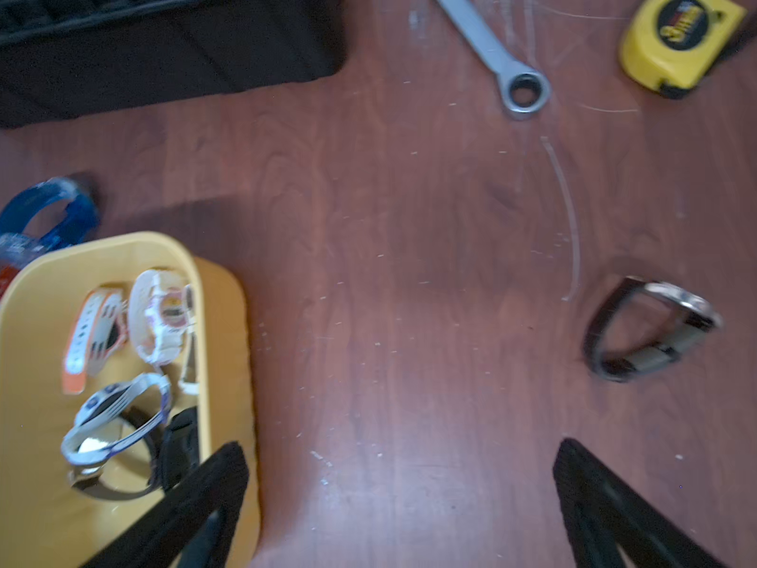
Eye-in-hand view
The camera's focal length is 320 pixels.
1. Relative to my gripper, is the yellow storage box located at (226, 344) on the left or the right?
left
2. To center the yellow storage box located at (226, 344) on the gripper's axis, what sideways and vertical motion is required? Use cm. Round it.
12 centimetres to the left, 5 centimetres down
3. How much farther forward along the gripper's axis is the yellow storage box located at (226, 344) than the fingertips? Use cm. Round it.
around 11 centimetres
